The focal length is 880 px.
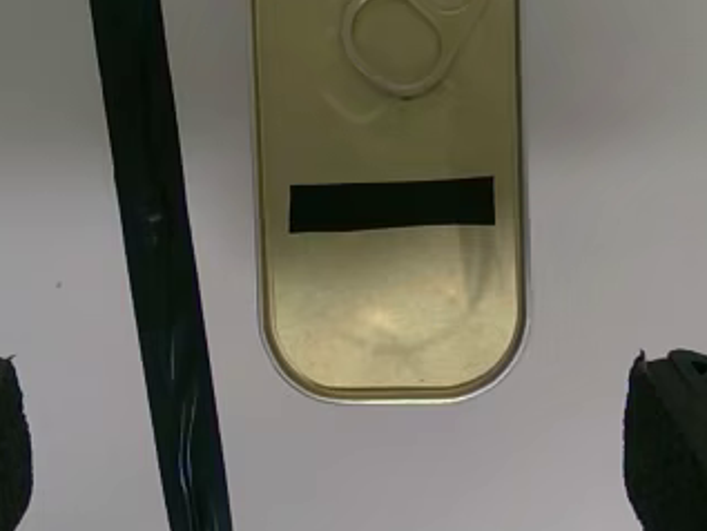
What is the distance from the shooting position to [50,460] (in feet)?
0.788

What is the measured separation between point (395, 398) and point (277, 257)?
0.039 meters

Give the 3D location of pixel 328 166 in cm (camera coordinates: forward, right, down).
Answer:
(18.6, -0.5, -2.1)

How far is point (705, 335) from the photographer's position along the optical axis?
22.9 cm

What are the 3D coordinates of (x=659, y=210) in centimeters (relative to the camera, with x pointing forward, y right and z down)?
(22.8, 8.0, -1.4)

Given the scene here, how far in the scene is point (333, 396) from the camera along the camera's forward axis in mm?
184

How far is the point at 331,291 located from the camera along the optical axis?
0.186m

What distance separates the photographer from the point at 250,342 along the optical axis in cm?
23.6

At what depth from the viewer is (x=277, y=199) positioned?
187mm

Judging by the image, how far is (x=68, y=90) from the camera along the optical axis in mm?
235

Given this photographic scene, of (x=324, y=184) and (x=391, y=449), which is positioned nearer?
(x=324, y=184)

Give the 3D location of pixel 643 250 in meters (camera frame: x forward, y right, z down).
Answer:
(0.229, 0.077, -0.004)

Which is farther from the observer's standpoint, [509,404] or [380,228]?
[509,404]

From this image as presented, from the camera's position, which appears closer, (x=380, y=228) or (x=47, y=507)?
(x=380, y=228)

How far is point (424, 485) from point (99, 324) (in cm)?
9.8

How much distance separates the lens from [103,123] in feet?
0.771

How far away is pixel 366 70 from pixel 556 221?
7.4 centimetres

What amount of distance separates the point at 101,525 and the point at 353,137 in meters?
0.133

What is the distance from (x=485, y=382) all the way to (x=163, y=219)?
100 millimetres

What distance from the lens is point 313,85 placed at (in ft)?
0.609

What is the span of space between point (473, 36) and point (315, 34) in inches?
1.29
